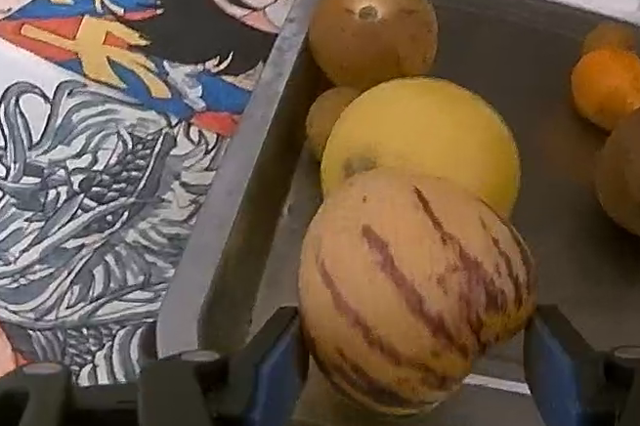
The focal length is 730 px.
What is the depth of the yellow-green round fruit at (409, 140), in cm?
21.5
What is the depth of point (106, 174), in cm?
21.2
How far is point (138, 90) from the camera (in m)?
0.246
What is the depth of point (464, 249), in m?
0.134
